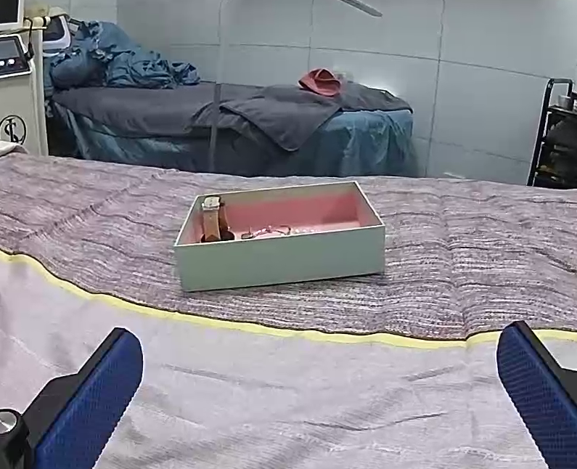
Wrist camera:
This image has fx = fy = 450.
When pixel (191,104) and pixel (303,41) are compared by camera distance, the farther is pixel (303,41).
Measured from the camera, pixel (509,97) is 1.31 m away.
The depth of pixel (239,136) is 1.14 m.
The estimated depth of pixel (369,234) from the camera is 0.41 m.
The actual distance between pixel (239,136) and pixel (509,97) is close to 0.91 m.
